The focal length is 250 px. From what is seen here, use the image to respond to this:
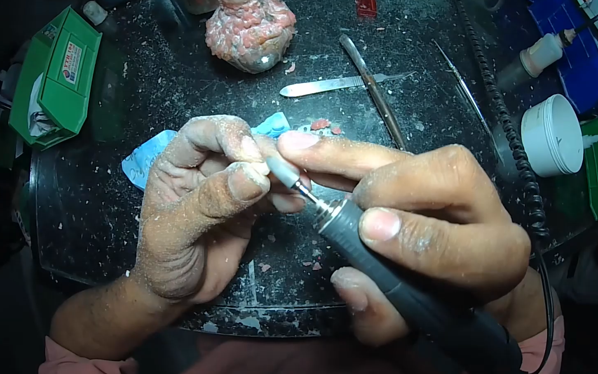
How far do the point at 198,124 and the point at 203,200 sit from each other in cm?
3.7

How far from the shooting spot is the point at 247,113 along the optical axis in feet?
0.746

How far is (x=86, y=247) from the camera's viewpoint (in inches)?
8.65

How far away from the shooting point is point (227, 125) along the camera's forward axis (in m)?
0.101

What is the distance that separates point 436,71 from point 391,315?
0.252 metres

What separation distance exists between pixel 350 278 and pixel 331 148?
4.7cm

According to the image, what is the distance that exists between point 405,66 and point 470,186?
0.696 feet

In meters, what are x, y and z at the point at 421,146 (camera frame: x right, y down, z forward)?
(0.119, -0.037, 0.222)

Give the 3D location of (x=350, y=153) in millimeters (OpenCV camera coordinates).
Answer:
(19, -12, 93)

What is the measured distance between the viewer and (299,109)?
0.742 feet

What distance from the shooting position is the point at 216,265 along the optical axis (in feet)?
0.503

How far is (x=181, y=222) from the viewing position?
105mm

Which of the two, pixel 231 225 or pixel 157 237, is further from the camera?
pixel 231 225

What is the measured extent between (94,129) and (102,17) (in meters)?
0.197

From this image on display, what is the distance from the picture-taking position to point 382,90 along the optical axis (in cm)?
22.4

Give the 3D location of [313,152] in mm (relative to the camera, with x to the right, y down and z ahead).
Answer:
(6, -13, 92)

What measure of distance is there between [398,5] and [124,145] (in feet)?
1.186

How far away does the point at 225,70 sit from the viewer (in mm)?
230

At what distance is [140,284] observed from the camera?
0.137 m
